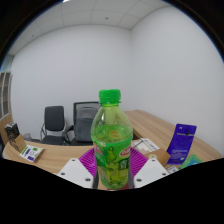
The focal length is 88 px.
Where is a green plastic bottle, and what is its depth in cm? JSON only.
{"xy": [111, 135], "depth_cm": 8.9}
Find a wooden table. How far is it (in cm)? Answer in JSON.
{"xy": [150, 125], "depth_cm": 74.5}
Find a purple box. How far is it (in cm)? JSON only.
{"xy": [182, 142], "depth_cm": 25.3}
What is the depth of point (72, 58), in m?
1.185
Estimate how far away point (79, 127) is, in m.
0.951
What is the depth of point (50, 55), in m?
1.039
